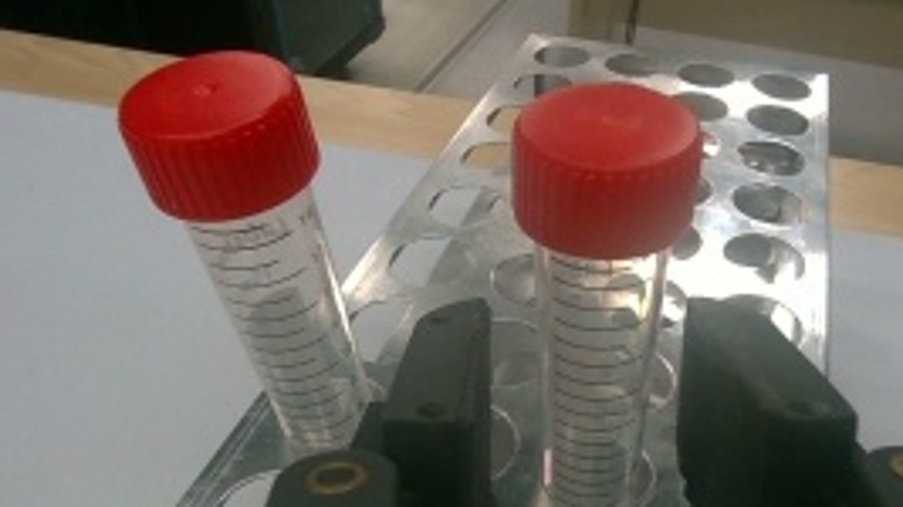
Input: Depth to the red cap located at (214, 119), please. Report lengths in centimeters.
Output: 8.1
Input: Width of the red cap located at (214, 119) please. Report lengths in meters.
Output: 0.020
